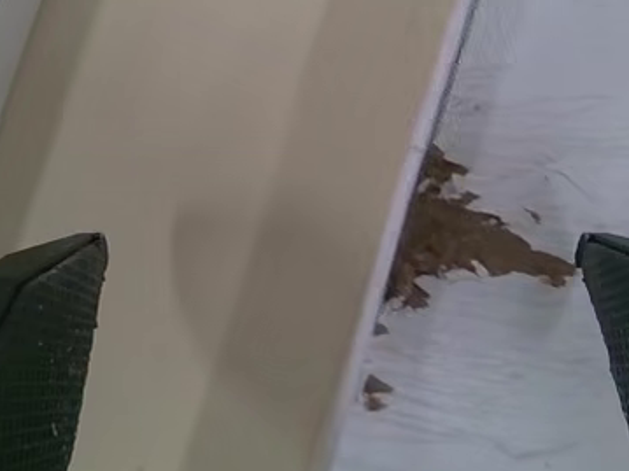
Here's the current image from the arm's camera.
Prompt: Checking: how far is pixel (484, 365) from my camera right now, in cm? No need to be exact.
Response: 12 cm from the camera.

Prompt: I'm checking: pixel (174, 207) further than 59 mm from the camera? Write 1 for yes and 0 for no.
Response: 1

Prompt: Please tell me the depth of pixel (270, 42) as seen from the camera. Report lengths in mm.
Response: Maybe 120 mm.

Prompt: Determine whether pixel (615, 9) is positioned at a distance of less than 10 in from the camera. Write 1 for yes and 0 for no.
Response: 1

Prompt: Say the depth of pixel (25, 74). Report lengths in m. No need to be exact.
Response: Roughly 0.11 m from the viewpoint.

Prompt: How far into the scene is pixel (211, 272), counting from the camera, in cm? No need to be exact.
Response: Roughly 12 cm from the viewpoint.

